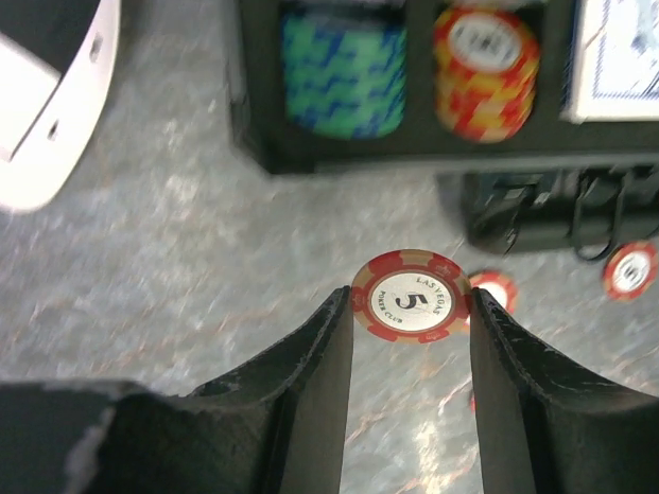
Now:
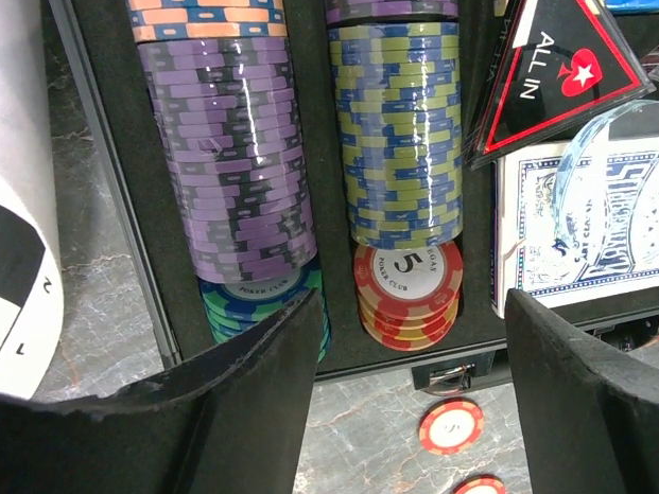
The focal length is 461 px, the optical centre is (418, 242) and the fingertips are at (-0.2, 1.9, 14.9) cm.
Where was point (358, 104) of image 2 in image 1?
out of view
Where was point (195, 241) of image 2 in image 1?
out of view
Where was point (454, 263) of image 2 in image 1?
[529, 50]
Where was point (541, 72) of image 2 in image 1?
out of view
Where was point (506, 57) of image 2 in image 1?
out of view
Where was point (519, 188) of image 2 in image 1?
out of view
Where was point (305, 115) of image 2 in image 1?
out of view
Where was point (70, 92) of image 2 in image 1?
out of view
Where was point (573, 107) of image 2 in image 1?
out of view
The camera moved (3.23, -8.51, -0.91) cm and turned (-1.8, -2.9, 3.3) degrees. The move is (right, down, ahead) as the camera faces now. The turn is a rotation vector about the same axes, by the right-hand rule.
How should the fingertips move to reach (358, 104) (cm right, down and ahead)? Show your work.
Same point in image 1: out of view, so can't triangulate
Depth by eye ≈ 13.1 cm
Right of the camera = (x - centre x) * depth / focal length = (358 - 418) * 13.1 / 461 = -1.7 cm
Down from the camera = (y - centre y) * depth / focal length = (104 - 242) * 13.1 / 461 = -3.9 cm
From the fingertips = (right, down, depth) - fingertips = (-1.7, -3.9, 13.1) - (-0.2, 1.9, 14.9) = (-1.5, -5.8, -1.8) cm
Between the fingers? no
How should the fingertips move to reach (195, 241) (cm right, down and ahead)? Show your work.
Same point in image 1: out of view, so can't triangulate
Depth by eye ≈ 13.4 cm
Right of the camera = (x - centre x) * depth / focal length = (195 - 418) * 13.4 / 461 = -6.5 cm
Down from the camera = (y - centre y) * depth / focal length = (241 - 242) * 13.4 / 461 = 0.0 cm
From the fingertips = (right, down, depth) - fingertips = (-6.5, 0.0, 13.4) - (-0.2, 1.9, 14.9) = (-6.3, -1.9, -1.5) cm
Between the fingers? no
